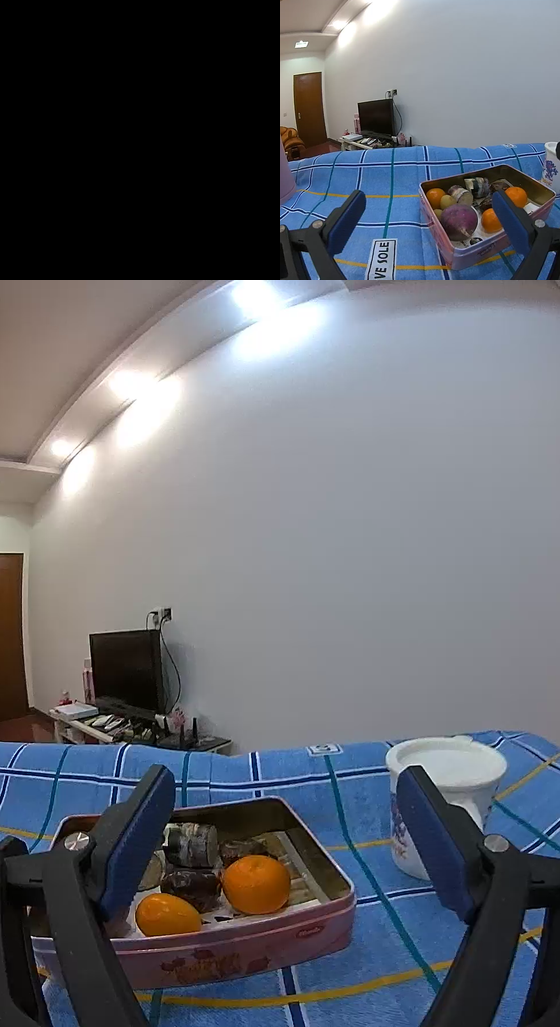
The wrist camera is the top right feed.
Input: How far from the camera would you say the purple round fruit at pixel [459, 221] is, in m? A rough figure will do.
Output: 0.16 m
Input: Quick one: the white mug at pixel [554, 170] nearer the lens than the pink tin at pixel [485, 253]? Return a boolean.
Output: false
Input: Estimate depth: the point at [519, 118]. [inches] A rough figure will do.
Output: 40 in
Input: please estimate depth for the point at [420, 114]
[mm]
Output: 1654 mm
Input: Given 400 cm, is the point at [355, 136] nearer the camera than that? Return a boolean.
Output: true
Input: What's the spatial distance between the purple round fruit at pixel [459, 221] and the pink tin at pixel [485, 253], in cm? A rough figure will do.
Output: 5 cm
